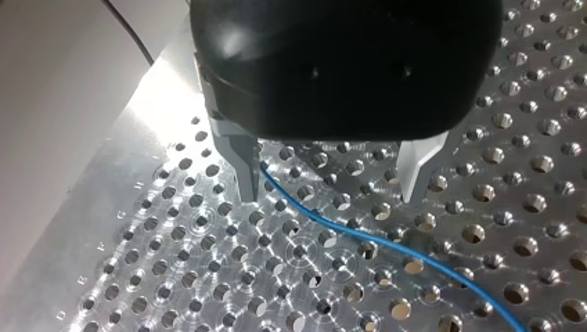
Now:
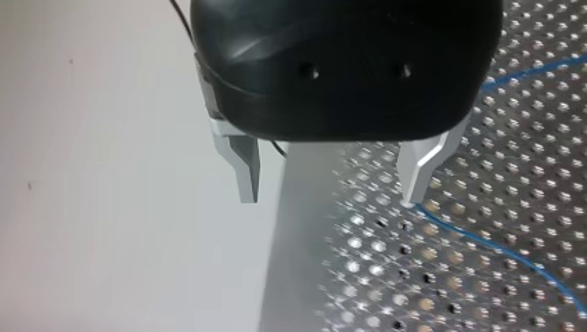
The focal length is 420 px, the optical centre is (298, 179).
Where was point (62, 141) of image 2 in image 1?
out of view
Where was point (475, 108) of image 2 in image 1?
hidden
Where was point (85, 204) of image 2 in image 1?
out of view
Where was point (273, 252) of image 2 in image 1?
[72, 195]
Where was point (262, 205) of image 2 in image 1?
[89, 139]
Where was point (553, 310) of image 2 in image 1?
out of view
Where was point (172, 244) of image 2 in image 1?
out of view
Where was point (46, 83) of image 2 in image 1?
out of view
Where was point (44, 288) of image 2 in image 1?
out of view
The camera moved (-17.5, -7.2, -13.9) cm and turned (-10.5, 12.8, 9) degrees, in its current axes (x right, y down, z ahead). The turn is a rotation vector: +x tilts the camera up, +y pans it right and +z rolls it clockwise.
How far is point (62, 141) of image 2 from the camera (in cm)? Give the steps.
In image 1: out of view, so can't triangulate
Depth by eye ≈ 43.2 cm
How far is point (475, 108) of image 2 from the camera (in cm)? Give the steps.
In image 1: hidden, so can't triangulate
Depth by eye ≈ 37.4 cm
